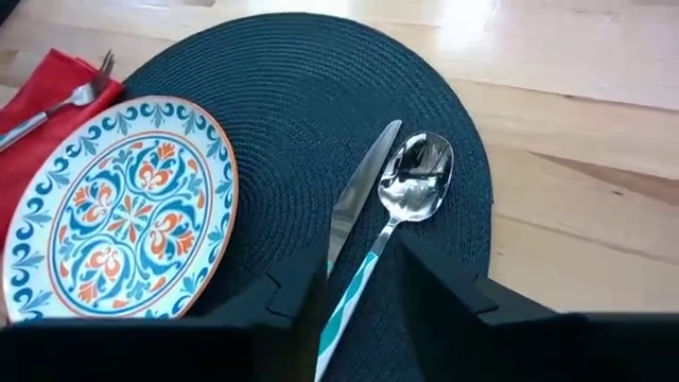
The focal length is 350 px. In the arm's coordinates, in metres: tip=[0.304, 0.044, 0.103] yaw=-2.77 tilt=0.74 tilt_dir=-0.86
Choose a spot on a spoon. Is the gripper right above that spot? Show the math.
Spoon: at (418, 170)
Where the gripper would land: (409, 279)
Offset right in the image ~ 0.012 m
Offset up in the image ~ 0.061 m
Image right, in the arm's axes = (cos(yaw), sin(yaw)) = (cos(-2.77), sin(-2.77)) = (-0.932, -0.363)
Image up, in the arm's axes = (-sin(yaw), cos(yaw)) = (0.363, -0.932)
Move = offset right * image right + offset up * image up = 0.012 * (-0.932, -0.363) + 0.061 * (0.363, -0.932) = (0.011, -0.061) m
Target = tip + move = (0.304, 0.044) + (0.011, -0.061) = (0.315, -0.017) m
Distance to move = sqrt(0.011**2 + (-0.061)**2) = 0.062 m
Lined up (within 0.02 m)? 0.062 >= 0.02, so no
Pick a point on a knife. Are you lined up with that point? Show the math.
Knife: at (350, 202)
Where the gripper would land: (409, 279)
Offset right in the image ~ -0.035 m
Offset up in the image ~ 0.051 m
Image right, in the arm's axes = (cos(yaw), sin(yaw)) = (cos(-2.77), sin(-2.77)) = (-0.932, -0.363)
Image up, in the arm's axes = (-sin(yaw), cos(yaw)) = (0.363, -0.932)
Move = offset right * image right + offset up * image up = -0.035 * (-0.932, -0.363) + 0.051 * (0.363, -0.932) = (0.051, -0.035) m
Target = tip + move = (0.304, 0.044) + (0.051, -0.035) = (0.355, 0.009) m
Distance to move = sqrt(0.051**2 + (-0.035)**2) = 0.062 m
Lined up (within 0.02 m)? 0.062 >= 0.02, so no
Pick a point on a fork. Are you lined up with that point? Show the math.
Fork: at (86, 93)
Where the gripper would land: (409, 279)
Offset right in the image ~ -0.300 m
Offset up in the image ~ 0.183 m
Image right, in the arm's axes = (cos(yaw), sin(yaw)) = (cos(-2.77), sin(-2.77)) = (-0.932, -0.363)
Image up, in the arm's axes = (-sin(yaw), cos(yaw)) = (0.363, -0.932)
Move = offset right * image right + offset up * image up = -0.300 * (-0.932, -0.363) + 0.183 * (0.363, -0.932) = (0.346, -0.062) m
Target = tip + move = (0.304, 0.044) + (0.346, -0.062) = (0.650, -0.018) m
Distance to move = sqrt(0.346**2 + (-0.062)**2) = 0.352 m
Lined up (within 0.02 m)? 0.352 >= 0.02, so no
